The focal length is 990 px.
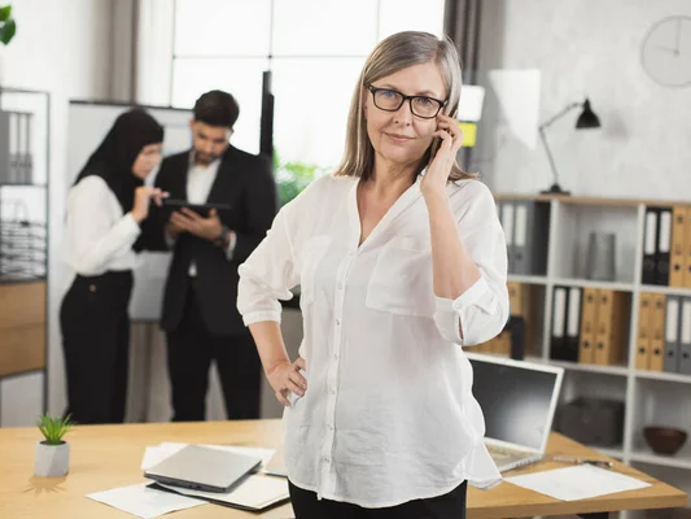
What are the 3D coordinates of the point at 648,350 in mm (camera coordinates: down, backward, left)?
(404, -4383, -1341)

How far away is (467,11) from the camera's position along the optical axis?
4.79 meters

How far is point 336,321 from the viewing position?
5.65 feet

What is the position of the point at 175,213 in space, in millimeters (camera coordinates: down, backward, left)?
(-210, -4497, 774)

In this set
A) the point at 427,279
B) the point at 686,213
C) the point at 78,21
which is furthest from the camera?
the point at 78,21

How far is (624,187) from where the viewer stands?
4.73 meters

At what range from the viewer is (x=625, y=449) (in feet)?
14.5

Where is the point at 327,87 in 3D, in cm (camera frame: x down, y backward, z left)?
(-94, -538, 10)

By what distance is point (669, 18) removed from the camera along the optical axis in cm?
458

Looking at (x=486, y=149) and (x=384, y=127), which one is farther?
(x=486, y=149)

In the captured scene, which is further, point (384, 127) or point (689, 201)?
point (689, 201)

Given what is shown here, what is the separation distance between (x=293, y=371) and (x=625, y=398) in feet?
10.7

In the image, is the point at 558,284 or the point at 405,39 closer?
the point at 405,39

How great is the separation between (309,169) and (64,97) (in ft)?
4.54

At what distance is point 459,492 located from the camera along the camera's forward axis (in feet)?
5.72

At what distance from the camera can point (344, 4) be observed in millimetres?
5317

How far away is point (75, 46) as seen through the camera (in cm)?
540

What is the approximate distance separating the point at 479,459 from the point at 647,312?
9.05ft

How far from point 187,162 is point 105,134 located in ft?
1.31

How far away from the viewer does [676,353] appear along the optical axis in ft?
14.2

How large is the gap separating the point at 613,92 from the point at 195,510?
10.8ft

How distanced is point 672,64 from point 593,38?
1.30 feet

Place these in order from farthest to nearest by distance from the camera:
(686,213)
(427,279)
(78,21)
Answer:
(78,21), (686,213), (427,279)
